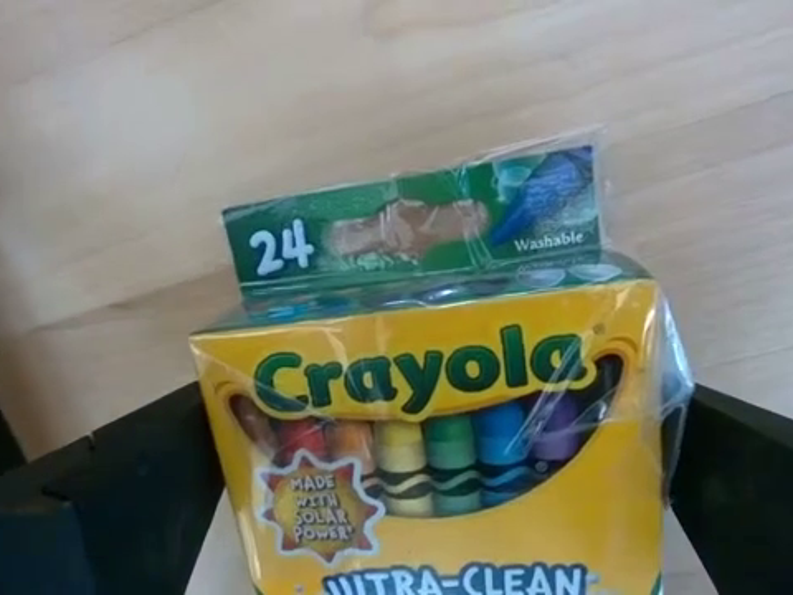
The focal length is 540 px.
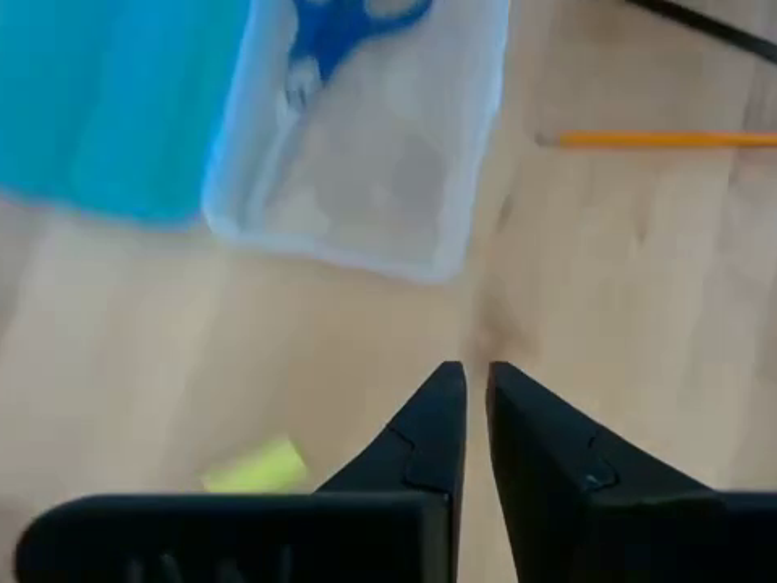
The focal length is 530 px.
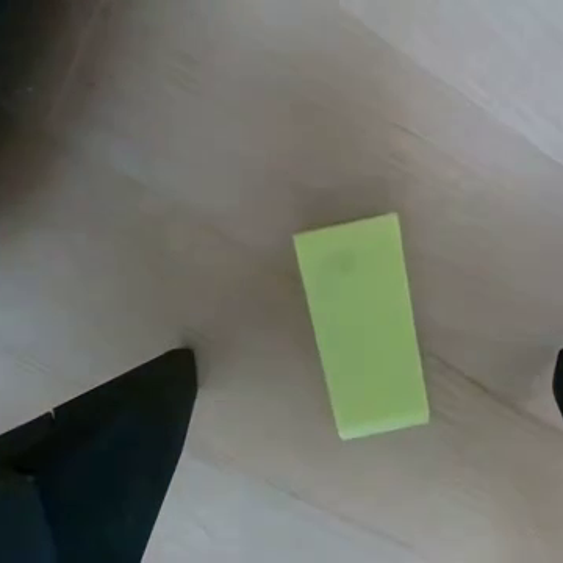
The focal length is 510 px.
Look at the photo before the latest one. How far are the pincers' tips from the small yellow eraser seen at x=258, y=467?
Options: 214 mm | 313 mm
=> 214 mm
